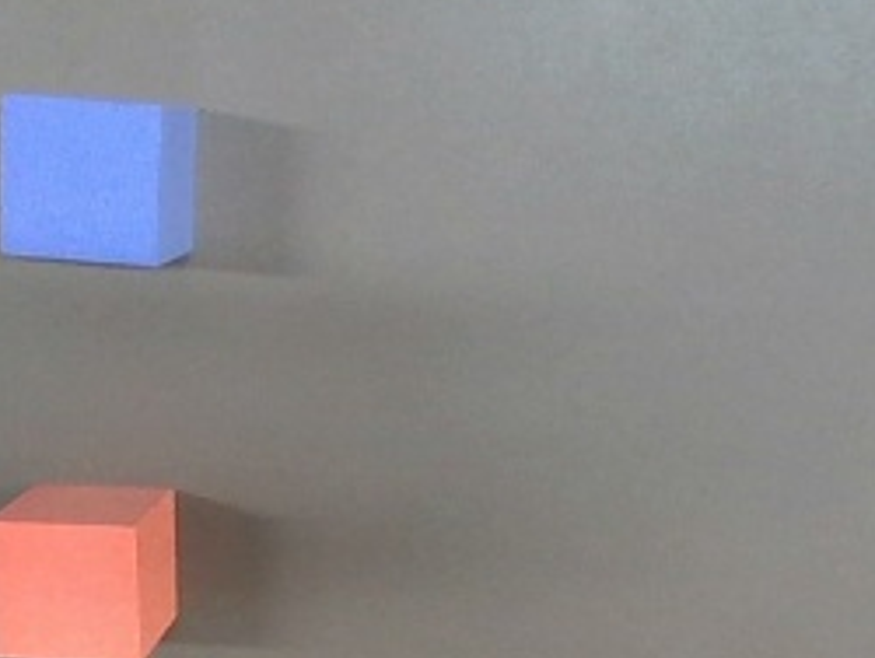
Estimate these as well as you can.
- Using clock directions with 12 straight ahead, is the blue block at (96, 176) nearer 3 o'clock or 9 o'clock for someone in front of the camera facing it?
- 3 o'clock.
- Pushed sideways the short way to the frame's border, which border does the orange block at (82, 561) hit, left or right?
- Left.
